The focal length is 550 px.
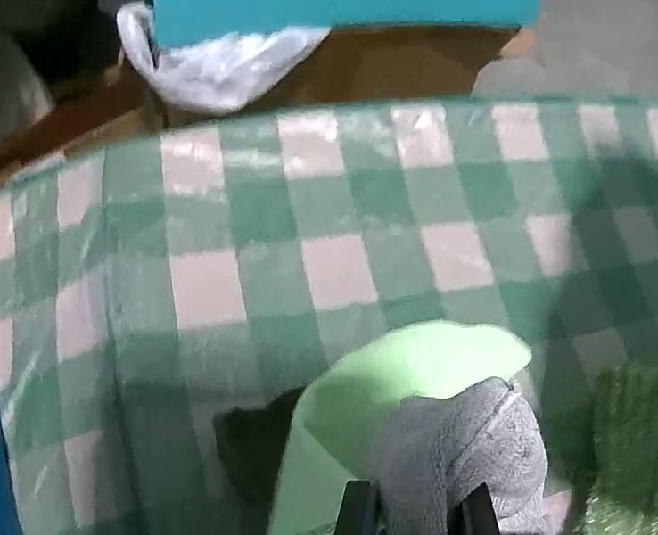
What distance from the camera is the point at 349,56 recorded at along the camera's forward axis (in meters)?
0.471

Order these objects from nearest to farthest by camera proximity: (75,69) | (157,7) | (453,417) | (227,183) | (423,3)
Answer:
(453,417), (227,183), (157,7), (423,3), (75,69)

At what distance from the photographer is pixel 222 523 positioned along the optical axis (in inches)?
7.04

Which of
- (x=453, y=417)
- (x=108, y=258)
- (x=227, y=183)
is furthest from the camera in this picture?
(x=227, y=183)

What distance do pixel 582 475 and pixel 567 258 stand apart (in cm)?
11.4

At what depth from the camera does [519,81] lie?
0.912 meters

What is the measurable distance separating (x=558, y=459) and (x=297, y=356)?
4.80 inches

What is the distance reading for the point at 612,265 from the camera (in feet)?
0.881

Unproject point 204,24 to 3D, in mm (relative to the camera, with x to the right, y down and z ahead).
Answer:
(-103, -194, 397)

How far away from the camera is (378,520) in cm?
10.4

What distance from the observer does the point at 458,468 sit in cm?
9.9

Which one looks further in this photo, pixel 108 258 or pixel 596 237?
pixel 596 237

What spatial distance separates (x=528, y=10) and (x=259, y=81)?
0.853 ft

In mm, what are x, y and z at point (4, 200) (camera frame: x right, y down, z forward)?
(-173, -42, 254)

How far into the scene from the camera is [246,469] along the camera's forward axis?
0.174 meters

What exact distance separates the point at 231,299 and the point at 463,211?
0.123 m

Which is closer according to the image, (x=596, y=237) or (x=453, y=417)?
(x=453, y=417)

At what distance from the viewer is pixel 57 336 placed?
0.218 m

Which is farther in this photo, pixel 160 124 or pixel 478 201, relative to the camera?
pixel 160 124

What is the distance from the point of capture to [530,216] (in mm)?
275

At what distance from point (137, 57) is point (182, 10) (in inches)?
2.08

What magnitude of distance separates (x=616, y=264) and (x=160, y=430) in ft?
0.793

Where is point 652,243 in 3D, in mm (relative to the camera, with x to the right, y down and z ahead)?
(186, -20, 279)
